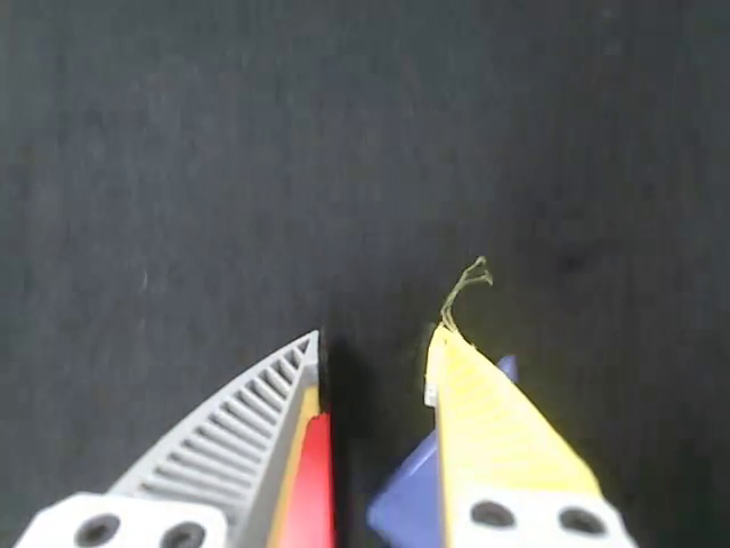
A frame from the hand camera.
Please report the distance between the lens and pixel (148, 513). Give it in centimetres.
Around 7.0 centimetres.
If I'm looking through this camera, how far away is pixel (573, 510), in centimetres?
Around 7.4 centimetres.
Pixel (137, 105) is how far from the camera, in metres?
Around 0.132 metres.
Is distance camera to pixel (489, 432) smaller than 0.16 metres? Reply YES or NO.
YES.
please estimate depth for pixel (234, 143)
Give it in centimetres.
Around 13.1 centimetres.
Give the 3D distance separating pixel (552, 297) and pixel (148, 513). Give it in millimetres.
Around 99 millimetres.
